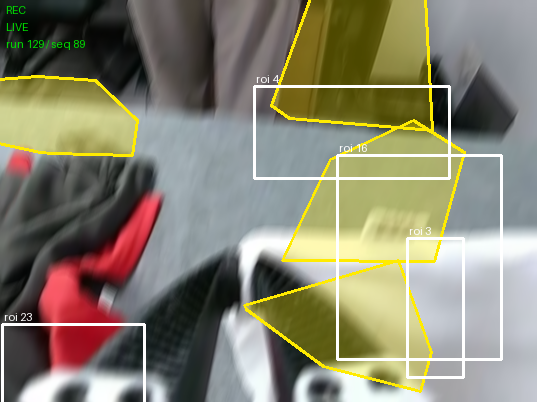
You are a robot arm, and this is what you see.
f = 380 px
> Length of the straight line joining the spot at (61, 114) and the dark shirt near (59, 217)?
About 26.2cm apart.
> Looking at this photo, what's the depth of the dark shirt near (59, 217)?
It's about 37.6cm away.
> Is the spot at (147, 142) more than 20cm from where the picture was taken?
yes
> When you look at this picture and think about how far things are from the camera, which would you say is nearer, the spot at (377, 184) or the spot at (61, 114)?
The spot at (377, 184) is nearer.
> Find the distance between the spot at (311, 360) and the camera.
Somewhere near 8.4cm.
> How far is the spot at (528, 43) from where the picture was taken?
I'd say 96.4cm.
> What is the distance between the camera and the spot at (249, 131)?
I'd say 51.6cm.
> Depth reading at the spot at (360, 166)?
The spot at (360, 166) sits about 45.4cm away.
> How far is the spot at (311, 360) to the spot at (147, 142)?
They're about 48.1cm apart.
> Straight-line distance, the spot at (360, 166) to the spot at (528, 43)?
I get 84.0cm.
